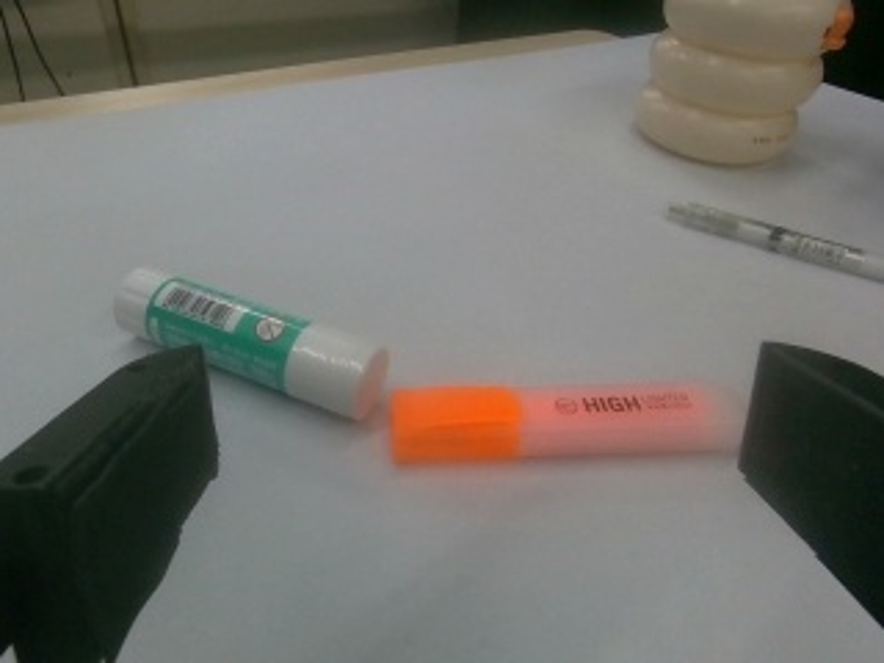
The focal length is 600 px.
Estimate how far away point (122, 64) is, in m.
1.314
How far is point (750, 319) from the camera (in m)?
0.257
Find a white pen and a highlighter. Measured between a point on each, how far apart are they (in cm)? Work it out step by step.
White pen: pixel (697, 216), depth ≈ 31.6 cm
Highlighter: pixel (457, 424), depth ≈ 18.3 cm
Difference across the image ≈ 16.3 cm
Depth difference = 31.6 - 18.3 = 13.3 cm
Straight-line distance = √(difference across the image² + depth difference²) = √(16.3² + 13.3²) = 21.0 cm
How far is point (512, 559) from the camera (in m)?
0.165
